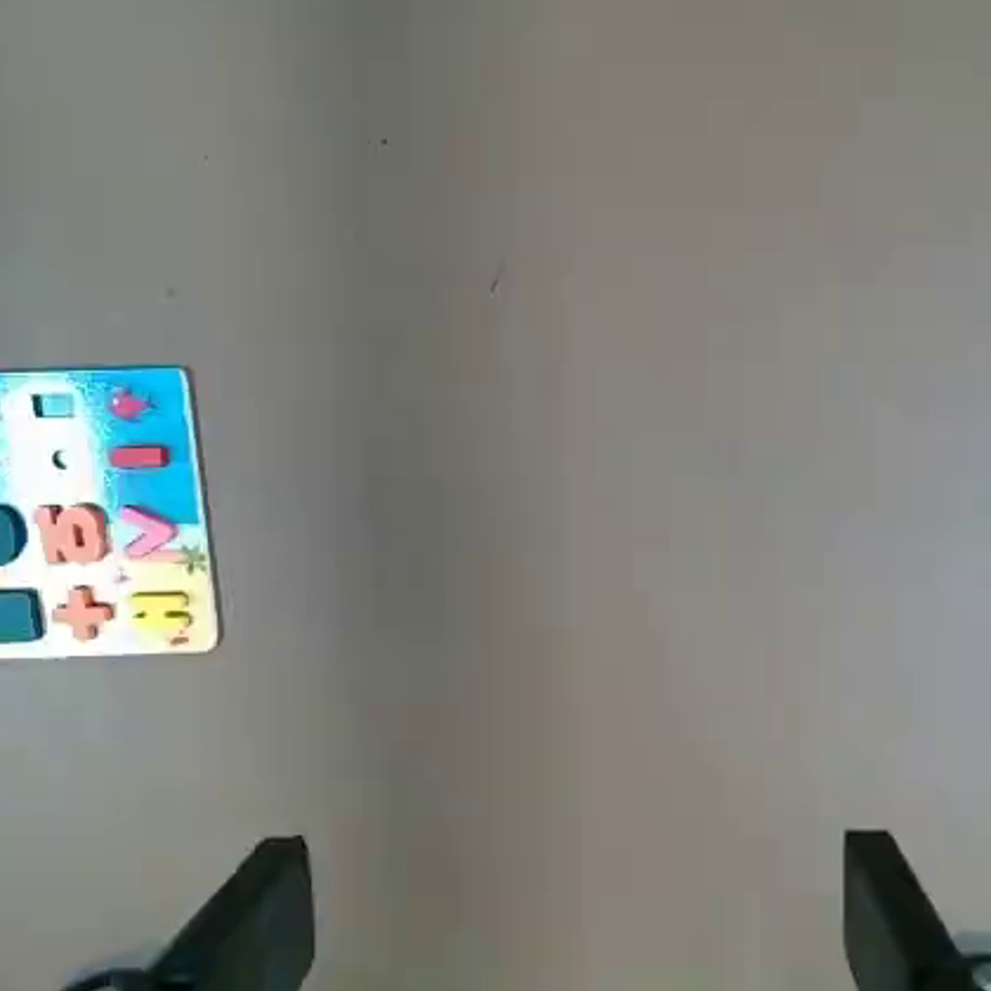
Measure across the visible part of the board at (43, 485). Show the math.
True size ≈ 17.9 cm
Edges: (40, 372), (48, 657)
Apparent size = √((48 − 40)² + (657 − 372)²) = 285 px
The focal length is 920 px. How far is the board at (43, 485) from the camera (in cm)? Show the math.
Depth = focal length × true size / apparent size = 920 × 17.9 / 285 = 57.8 cm
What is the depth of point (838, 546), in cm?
57.3
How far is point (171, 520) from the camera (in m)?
0.560
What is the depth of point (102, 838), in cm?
60.3
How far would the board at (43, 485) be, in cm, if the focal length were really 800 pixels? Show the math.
Depth = focal length × true size / apparent size = 800 × 17.9 / 285 = 50.2 cm
